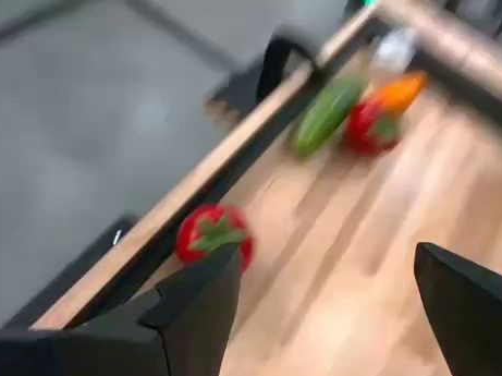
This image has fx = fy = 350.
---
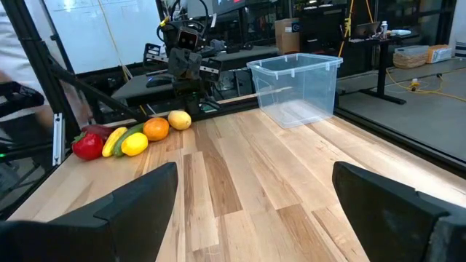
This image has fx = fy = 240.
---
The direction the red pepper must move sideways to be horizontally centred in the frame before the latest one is left.
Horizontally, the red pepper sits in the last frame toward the left.
